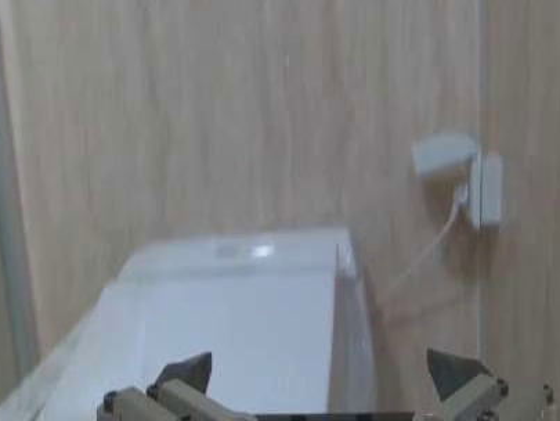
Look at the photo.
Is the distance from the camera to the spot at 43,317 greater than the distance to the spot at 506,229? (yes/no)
Yes.
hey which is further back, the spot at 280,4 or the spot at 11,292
The spot at 11,292.
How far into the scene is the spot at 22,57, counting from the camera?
106.2 cm.
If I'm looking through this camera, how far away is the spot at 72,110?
105.5 cm.
